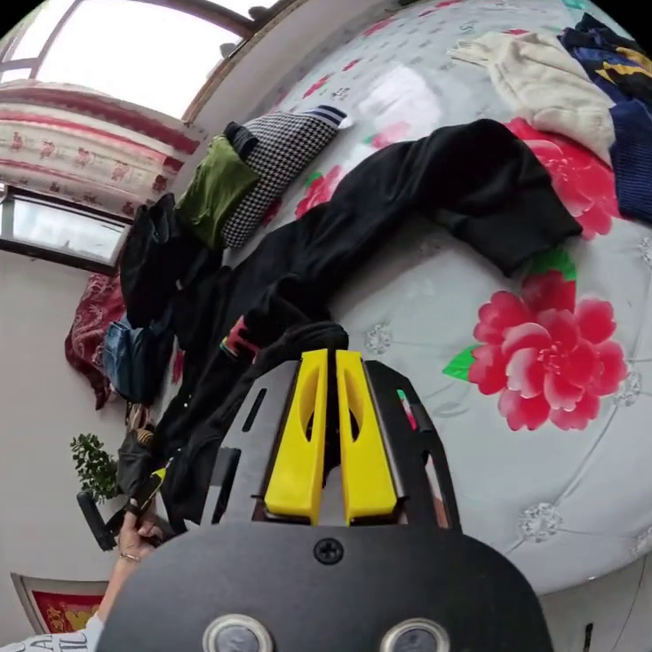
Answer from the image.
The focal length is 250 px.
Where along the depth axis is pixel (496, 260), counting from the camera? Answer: 19.1 cm
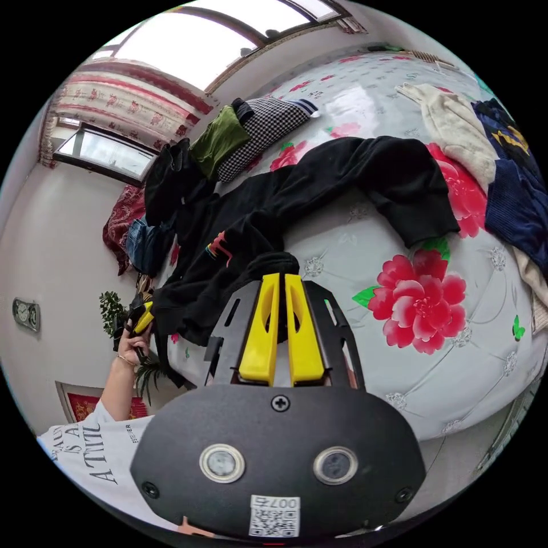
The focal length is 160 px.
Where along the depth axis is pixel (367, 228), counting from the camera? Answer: 23.0 cm
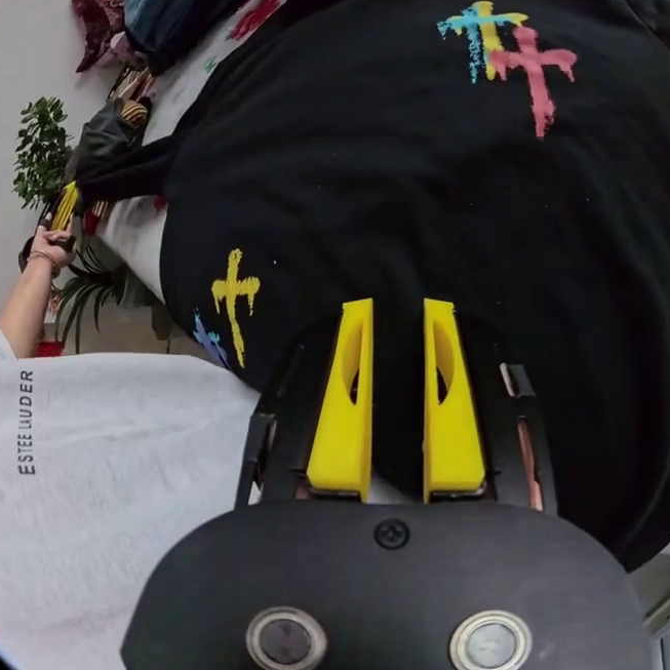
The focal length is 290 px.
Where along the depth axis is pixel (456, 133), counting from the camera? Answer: 17.9 cm
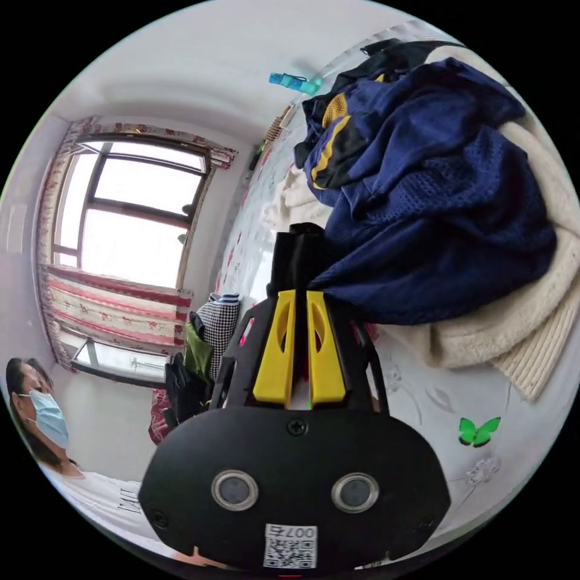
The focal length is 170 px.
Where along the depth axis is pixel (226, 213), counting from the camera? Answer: 172.9 cm
